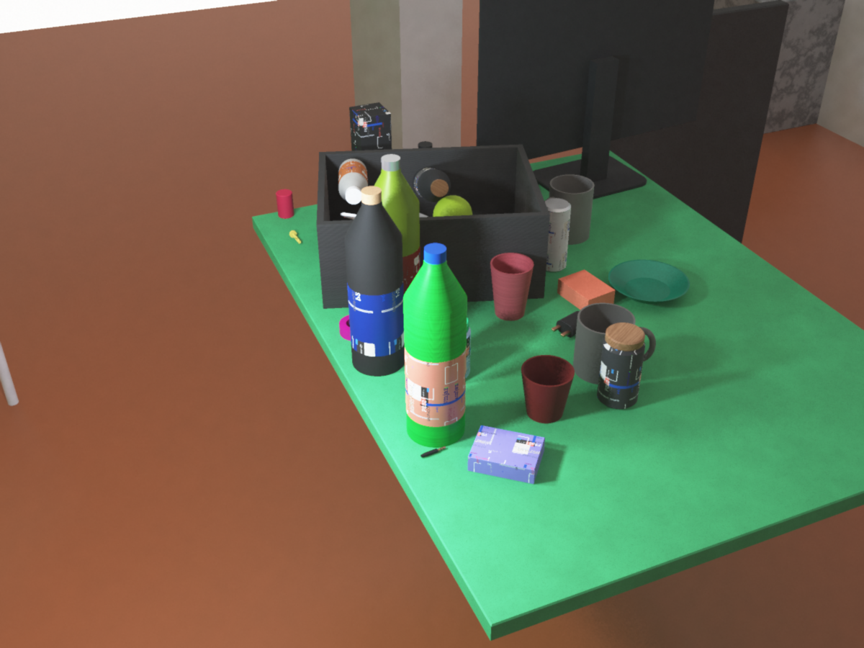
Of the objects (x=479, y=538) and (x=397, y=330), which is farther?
(x=397, y=330)

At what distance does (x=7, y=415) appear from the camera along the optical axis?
8.609 ft

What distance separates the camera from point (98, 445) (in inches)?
99.21

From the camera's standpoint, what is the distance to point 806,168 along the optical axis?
3886 millimetres

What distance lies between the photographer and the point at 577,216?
6.214 feet

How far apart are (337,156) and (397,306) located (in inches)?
19.39

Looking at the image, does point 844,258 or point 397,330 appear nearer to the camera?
point 397,330

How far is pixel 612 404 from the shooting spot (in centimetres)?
149.0

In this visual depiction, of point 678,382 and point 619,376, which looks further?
point 678,382

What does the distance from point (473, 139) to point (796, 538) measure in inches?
94.21

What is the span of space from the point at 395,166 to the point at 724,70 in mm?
1640

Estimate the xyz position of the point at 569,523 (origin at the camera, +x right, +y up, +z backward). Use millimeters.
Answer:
(185, -268, -1300)

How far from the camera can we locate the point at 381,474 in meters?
2.423

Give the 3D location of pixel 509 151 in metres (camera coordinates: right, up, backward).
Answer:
(0.152, 0.340, -1.911)

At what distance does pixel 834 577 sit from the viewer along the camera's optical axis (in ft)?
7.029

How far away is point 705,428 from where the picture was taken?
1.461 m

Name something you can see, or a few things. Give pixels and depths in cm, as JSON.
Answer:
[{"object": "cylinder", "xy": [285, 204], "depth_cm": 200.5}, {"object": "bottle", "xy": [352, 180], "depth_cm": 177.5}]

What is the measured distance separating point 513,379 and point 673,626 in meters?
0.813
